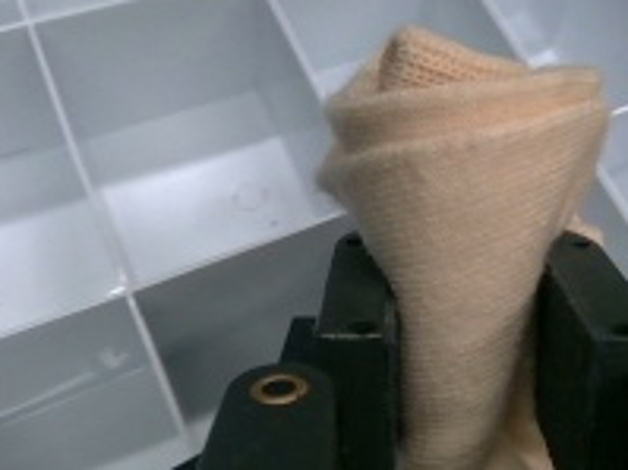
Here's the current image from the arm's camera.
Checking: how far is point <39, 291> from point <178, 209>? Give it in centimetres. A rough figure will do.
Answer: 5 cm
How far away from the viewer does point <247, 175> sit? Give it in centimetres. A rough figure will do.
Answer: 23 cm
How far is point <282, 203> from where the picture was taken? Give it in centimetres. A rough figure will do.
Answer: 23 cm
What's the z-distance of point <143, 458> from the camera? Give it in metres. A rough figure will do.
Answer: 0.19 m
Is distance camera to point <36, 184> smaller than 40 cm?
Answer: yes
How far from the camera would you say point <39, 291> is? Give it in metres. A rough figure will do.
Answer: 0.21 m
